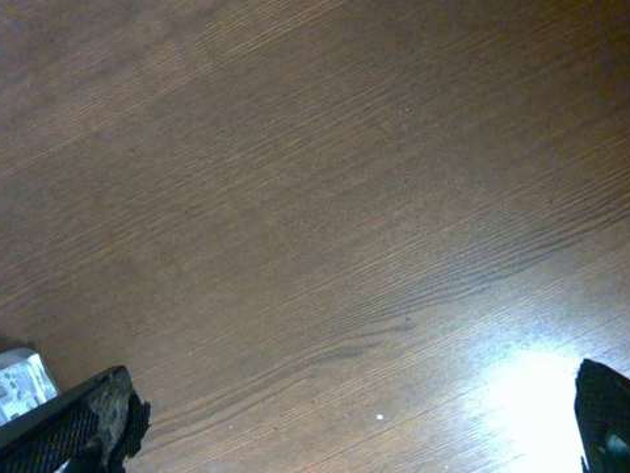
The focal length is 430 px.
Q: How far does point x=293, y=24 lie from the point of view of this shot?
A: 361 millimetres.
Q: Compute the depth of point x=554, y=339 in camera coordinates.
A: 365 millimetres.
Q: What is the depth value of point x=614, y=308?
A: 362 millimetres.
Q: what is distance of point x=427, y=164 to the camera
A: 362 millimetres.
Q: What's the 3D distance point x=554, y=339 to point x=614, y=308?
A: 61 millimetres.
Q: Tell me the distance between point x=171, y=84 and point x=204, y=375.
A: 252 millimetres.
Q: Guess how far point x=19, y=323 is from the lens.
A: 382 millimetres.
